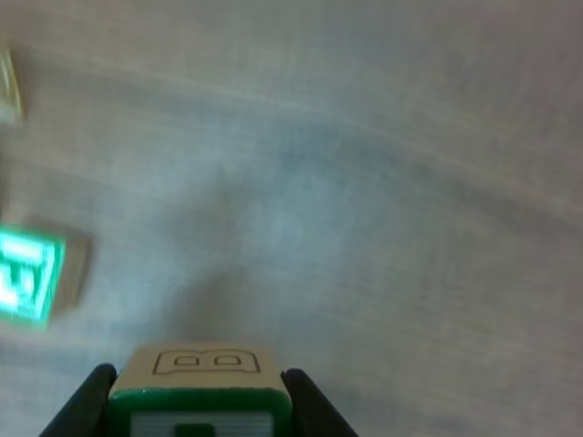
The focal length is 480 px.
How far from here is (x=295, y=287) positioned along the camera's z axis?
19.5cm

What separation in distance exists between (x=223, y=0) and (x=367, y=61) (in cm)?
6.5

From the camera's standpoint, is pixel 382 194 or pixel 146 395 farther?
pixel 382 194

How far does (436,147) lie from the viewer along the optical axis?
207 millimetres

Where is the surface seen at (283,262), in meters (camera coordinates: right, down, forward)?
(-0.004, 0.018, 0.194)

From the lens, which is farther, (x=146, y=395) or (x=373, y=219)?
(x=373, y=219)

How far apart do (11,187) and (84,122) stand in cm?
4.0

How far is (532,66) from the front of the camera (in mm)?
216

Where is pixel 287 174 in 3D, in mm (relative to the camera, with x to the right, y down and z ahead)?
(-2, -18, 197)

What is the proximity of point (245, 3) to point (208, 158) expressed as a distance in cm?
6.7

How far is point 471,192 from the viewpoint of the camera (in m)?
0.208

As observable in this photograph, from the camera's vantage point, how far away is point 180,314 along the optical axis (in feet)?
0.612

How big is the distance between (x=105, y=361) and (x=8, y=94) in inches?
4.35

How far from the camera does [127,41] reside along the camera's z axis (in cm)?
19.0

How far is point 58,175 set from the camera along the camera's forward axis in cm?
18.2

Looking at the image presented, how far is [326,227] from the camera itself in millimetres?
198

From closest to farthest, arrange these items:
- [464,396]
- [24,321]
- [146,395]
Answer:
1. [146,395]
2. [24,321]
3. [464,396]

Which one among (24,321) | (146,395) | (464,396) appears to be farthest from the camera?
(464,396)

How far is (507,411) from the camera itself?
8.07 inches

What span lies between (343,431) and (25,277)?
4.94 inches

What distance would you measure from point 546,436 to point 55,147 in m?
0.229

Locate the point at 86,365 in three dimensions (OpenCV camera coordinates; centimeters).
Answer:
(-8.2, 5.9, 18.0)
